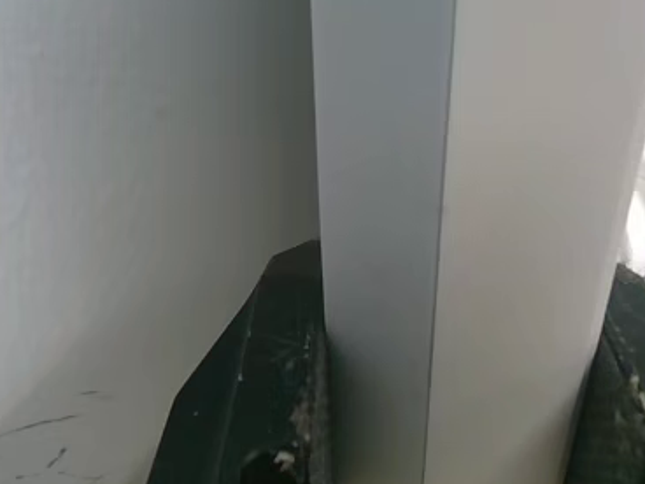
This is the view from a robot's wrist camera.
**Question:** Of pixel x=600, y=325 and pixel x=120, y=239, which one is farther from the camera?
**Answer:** pixel x=120, y=239

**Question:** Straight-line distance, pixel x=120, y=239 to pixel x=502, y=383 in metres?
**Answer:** 0.055

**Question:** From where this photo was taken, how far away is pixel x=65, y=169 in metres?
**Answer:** 0.085

